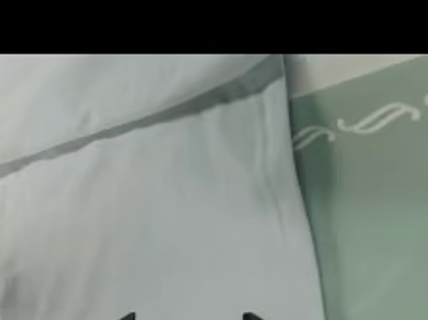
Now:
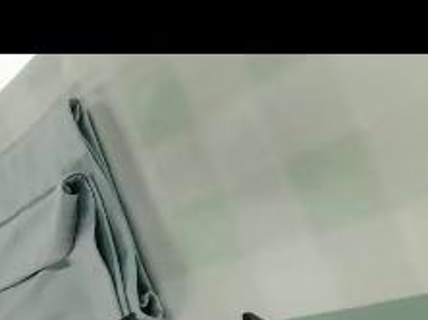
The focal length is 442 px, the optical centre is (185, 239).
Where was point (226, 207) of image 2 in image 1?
out of view
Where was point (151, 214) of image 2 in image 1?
out of view
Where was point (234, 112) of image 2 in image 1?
out of view
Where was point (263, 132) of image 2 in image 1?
out of view
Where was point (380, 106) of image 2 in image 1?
out of view
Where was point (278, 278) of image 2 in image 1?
out of view
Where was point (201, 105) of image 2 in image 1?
out of view
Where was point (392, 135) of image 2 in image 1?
out of view
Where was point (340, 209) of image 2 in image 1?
out of view
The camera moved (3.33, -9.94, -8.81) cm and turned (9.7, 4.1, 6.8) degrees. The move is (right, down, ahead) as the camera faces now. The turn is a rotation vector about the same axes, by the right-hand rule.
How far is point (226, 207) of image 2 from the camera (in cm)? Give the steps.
Same point in image 1: out of view, so can't triangulate
Depth by eye ≈ 26.4 cm
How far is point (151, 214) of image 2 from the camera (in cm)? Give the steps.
Same point in image 1: out of view, so can't triangulate
Depth by eye ≈ 30.0 cm
